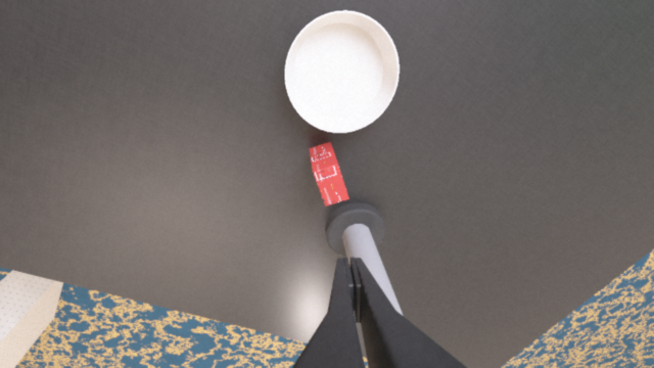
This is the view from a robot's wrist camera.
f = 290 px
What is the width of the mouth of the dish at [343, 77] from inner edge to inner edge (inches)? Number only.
4.7

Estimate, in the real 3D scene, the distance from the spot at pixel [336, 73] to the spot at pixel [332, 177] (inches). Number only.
4.7

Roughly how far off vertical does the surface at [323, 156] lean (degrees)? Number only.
0

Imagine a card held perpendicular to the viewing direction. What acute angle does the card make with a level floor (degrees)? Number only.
30

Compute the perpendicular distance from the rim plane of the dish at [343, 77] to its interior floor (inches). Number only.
1.0

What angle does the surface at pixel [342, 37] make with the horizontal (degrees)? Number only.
0

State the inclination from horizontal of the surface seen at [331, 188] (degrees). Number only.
0

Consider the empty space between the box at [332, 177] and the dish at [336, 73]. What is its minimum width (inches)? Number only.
0.9

